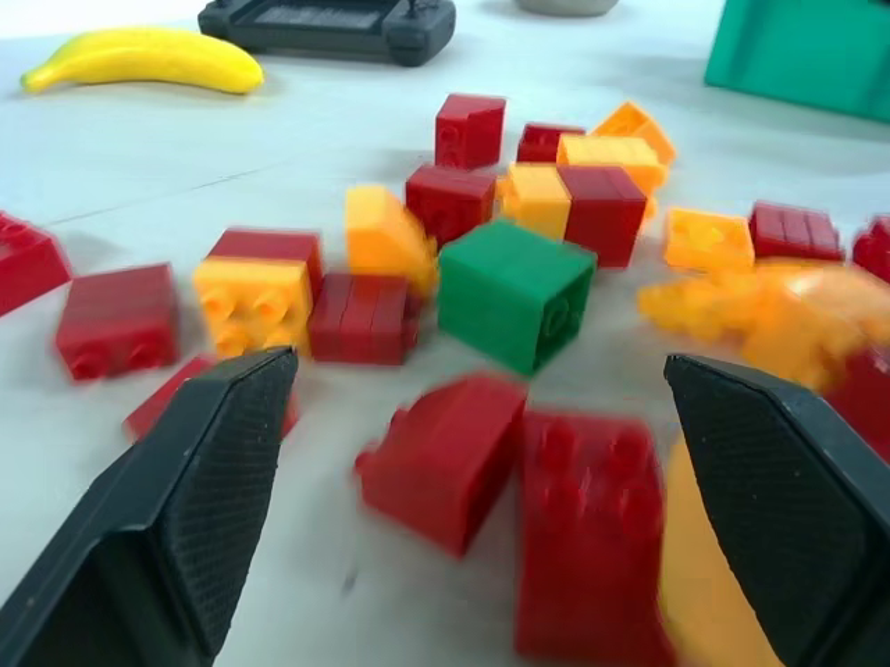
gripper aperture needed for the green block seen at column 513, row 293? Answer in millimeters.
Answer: 53 millimeters
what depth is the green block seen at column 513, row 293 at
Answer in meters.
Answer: 0.170 meters
